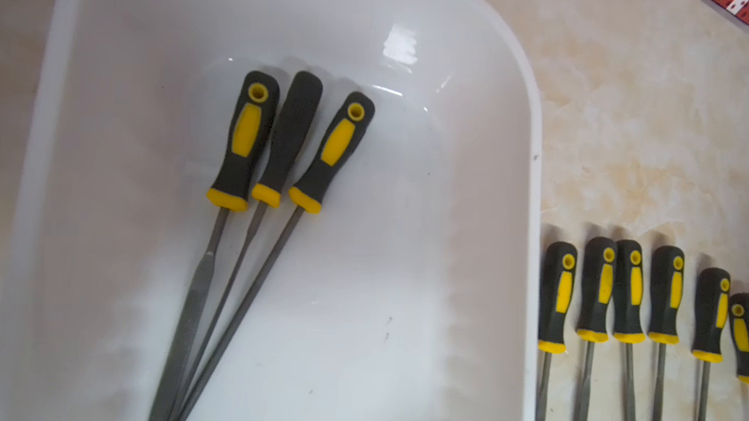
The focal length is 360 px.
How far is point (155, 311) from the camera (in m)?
0.160
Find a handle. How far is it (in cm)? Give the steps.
Location: (260, 93)
Opposite edges: (225, 208), (268, 75)
Span in the image = √((268 - 225)² + (208 - 75)²) = 140 px
Physical span ≈ 6.1 cm
Depth = focal length · physical span / span in the image = 360 · 6.1 / 140 = 15.7 cm
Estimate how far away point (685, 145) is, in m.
0.275
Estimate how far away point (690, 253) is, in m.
0.267
